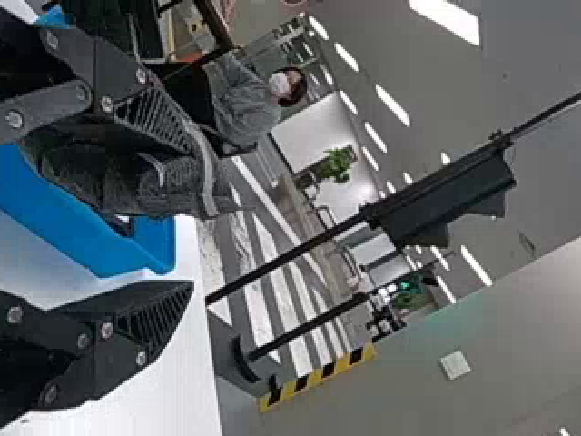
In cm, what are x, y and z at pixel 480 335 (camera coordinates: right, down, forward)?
(105.9, 65.6, 212.1)

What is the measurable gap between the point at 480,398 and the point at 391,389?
467mm

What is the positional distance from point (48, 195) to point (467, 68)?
13.748ft

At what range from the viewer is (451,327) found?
2221 millimetres

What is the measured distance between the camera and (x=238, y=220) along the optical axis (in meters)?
4.316

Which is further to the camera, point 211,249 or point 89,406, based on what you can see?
point 211,249

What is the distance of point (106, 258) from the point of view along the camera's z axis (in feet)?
1.359

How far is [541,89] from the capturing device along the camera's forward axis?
9.096 feet

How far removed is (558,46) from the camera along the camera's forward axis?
2408 millimetres

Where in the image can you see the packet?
[144, 182]

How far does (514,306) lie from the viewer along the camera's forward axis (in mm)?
2130

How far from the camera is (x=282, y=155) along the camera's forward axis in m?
9.835

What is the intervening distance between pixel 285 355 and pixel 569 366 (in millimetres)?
2219

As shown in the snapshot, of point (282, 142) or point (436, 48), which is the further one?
point (282, 142)

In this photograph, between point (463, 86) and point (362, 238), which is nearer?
point (463, 86)

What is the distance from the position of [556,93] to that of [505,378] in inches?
78.86

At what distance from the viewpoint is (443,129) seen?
509.1cm

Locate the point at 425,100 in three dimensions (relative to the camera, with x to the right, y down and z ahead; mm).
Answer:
(1831, -1589, 5193)
